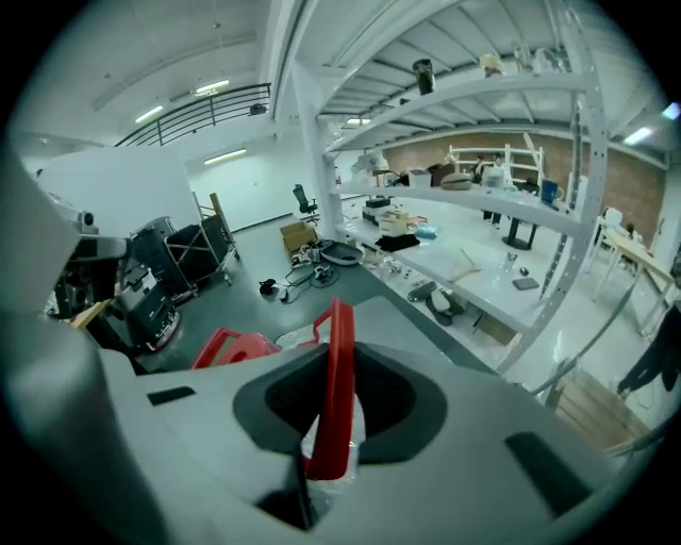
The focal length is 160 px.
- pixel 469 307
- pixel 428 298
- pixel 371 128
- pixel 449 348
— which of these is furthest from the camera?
pixel 428 298

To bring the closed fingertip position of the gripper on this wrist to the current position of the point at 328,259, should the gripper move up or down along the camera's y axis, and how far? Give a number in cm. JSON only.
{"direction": "up", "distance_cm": 13.0}

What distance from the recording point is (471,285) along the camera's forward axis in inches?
25.61

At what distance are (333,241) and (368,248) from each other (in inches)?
16.68

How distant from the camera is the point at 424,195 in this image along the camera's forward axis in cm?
70.2

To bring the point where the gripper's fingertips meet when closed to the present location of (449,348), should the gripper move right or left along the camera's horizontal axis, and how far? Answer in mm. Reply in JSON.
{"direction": "right", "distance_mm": 580}

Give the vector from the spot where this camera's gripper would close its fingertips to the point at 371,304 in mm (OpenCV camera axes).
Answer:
(178, 162, 763)

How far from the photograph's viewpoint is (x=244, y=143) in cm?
372.2

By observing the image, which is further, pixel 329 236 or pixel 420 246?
pixel 329 236

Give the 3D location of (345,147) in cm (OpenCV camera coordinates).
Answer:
(4.0, -116.7, 135.9)

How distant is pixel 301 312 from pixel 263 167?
16.882 feet

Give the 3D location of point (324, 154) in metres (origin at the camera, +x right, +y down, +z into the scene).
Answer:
(-0.187, -1.218, 1.538)

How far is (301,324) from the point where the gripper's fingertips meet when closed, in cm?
106.5

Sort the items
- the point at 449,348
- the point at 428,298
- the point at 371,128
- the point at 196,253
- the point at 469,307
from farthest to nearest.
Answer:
the point at 196,253 → the point at 428,298 → the point at 469,307 → the point at 371,128 → the point at 449,348

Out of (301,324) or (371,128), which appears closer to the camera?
(371,128)

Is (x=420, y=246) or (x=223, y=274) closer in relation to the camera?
(x=420, y=246)

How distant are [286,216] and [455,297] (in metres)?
5.346

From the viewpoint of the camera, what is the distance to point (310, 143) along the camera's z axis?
1.452 m

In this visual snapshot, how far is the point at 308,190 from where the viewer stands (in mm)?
5210

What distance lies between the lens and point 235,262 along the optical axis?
2.343 metres

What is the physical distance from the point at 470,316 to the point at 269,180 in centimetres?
576.5

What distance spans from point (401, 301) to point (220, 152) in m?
5.910

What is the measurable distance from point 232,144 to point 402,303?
5.498 meters

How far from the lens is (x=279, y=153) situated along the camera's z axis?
14.174 ft

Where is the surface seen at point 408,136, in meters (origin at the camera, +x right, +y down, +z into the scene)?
(0.590, -1.145, 1.124)

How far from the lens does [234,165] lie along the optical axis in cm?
390.5

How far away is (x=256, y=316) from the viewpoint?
1199mm
